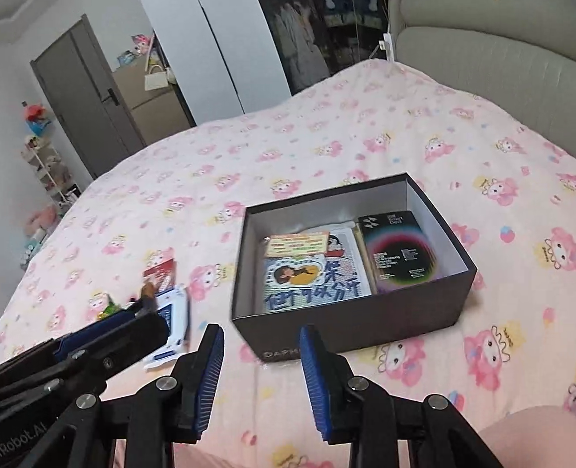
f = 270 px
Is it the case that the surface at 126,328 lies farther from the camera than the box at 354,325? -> nope
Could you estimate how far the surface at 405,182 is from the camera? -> I'd estimate 0.452 m.
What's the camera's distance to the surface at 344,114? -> Its depth is about 0.910 m.
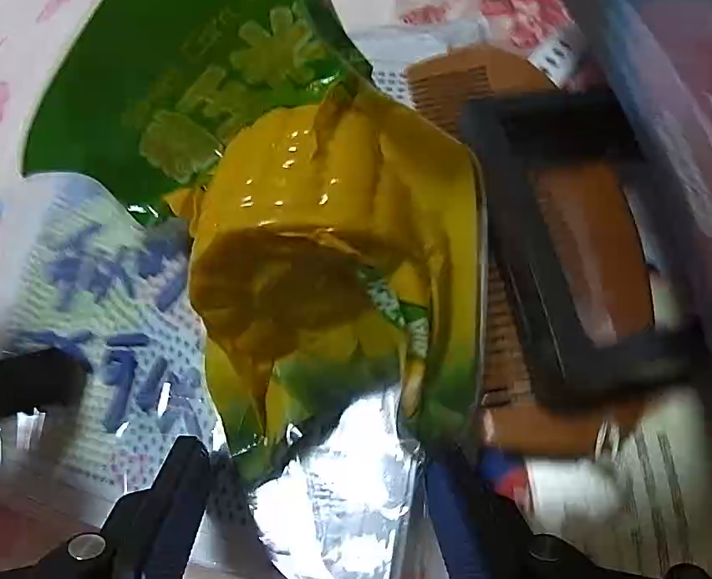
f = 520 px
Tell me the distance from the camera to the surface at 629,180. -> Around 0.118 m.
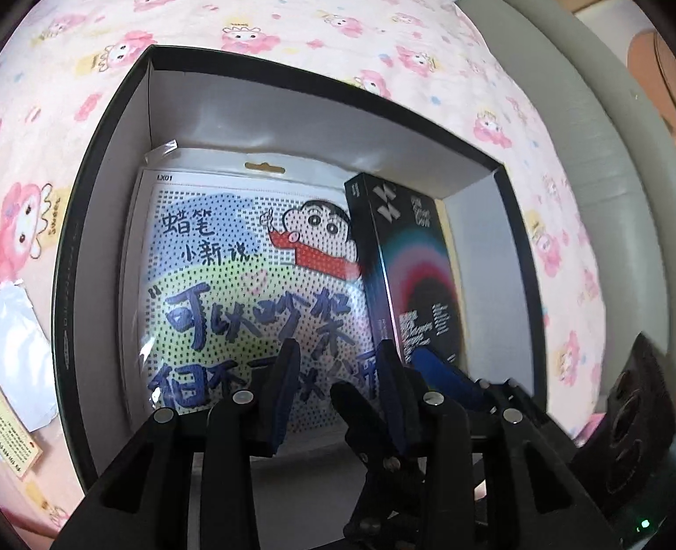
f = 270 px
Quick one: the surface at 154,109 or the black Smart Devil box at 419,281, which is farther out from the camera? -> The more distant is the black Smart Devil box at 419,281.
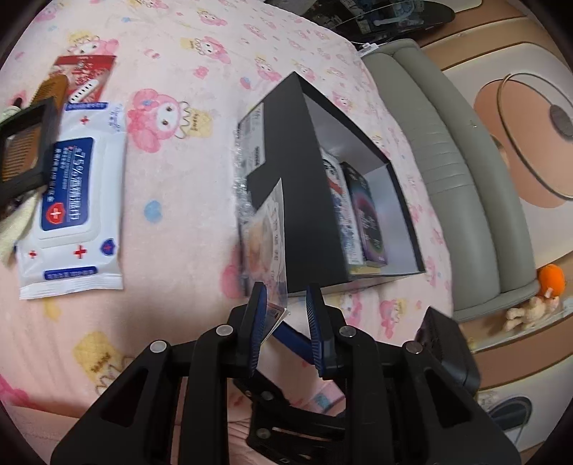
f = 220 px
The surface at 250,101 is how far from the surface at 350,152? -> 0.213 m or so.
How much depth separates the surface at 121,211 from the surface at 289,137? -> 0.049 m, approximately.
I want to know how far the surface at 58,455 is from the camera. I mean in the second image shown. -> It's 0.140 m away.
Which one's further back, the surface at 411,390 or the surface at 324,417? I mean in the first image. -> The more distant is the surface at 411,390.
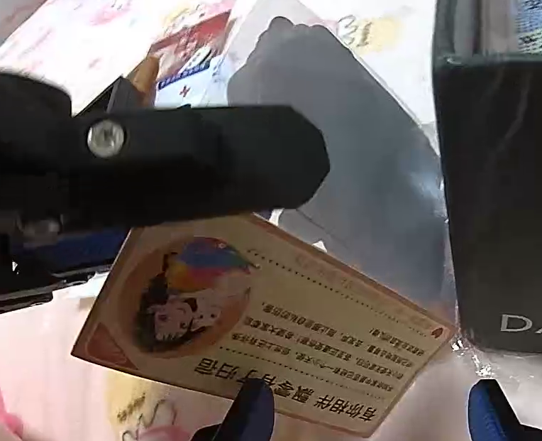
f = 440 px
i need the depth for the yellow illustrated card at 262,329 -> I'd say 0.113 m.
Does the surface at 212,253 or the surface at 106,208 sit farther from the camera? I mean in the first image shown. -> I think the surface at 106,208.
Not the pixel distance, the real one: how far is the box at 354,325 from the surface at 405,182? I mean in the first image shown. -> Straight line: 0.281 m.
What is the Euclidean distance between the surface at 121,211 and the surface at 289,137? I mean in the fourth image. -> I'd say 0.163 m.
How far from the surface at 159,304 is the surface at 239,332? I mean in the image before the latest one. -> Straight line: 0.107 m.
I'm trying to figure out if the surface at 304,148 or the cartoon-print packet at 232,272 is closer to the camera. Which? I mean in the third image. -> the cartoon-print packet at 232,272
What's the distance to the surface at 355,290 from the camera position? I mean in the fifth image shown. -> Roughly 0.115 m from the viewpoint.
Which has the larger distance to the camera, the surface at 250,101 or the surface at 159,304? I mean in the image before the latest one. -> The farther one is the surface at 250,101.
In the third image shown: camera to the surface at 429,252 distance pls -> Approximately 0.201 m.
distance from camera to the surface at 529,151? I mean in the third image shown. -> Around 0.391 m.
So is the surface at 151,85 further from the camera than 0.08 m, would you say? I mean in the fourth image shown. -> yep
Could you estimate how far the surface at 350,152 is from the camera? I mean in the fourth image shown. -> That's 0.401 m.
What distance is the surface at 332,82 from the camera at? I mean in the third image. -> The depth is 0.124 m.
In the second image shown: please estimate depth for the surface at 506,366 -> I'd estimate 0.111 m.
